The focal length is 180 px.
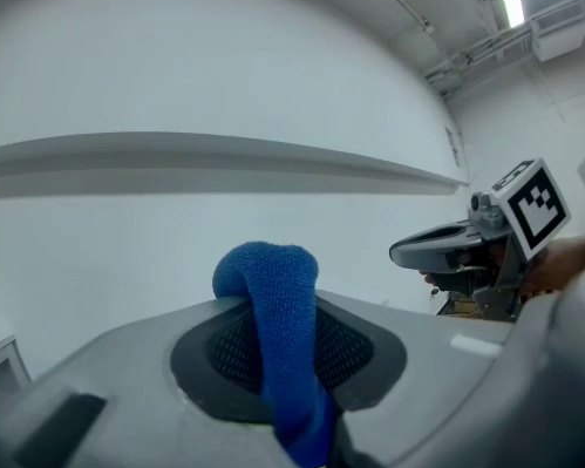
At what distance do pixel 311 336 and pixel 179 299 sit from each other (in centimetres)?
65.9

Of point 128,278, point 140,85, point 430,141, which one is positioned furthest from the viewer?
point 430,141

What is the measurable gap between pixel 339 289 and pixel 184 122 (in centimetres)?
95.3

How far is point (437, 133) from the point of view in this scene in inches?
56.80

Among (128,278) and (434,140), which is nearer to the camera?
(128,278)

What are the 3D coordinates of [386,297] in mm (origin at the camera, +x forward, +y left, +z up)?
(1071, -600, -422)

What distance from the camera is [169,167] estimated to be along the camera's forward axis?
0.53 meters

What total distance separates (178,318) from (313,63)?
1091 mm

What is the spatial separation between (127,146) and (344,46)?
143.4cm

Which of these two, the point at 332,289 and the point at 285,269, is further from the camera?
the point at 332,289

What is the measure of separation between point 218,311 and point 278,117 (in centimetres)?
67.3

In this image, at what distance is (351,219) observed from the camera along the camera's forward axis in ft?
3.03

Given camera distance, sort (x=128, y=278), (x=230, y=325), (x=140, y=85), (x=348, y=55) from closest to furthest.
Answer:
(x=230, y=325) < (x=140, y=85) < (x=128, y=278) < (x=348, y=55)

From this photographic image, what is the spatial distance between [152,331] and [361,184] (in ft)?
3.54

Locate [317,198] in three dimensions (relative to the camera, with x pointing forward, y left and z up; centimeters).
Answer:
(82.5, -11.8, 16.6)

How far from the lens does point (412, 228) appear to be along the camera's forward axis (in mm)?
1237

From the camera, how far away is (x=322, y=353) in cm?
8.3

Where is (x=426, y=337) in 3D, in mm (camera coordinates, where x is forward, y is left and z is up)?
(52, -46, -38)

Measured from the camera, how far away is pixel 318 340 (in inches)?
3.36

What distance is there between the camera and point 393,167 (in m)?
1.00

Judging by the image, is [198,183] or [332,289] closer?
[198,183]

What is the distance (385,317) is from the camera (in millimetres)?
68

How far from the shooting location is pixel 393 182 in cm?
113.8
